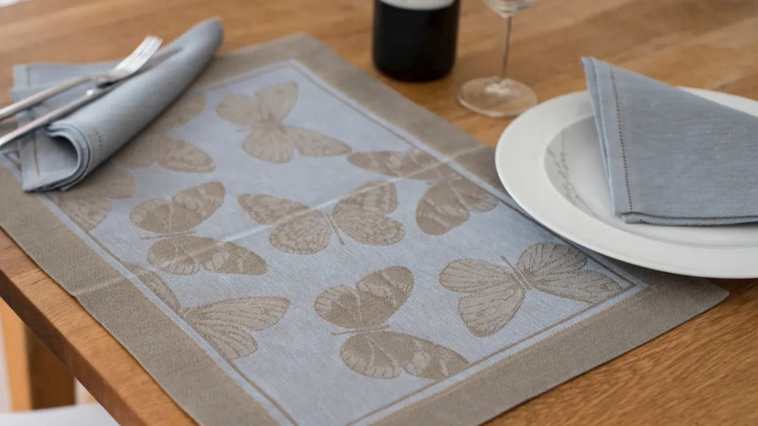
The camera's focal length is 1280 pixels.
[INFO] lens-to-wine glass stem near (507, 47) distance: 1.170 meters
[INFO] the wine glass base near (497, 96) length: 0.072 meters
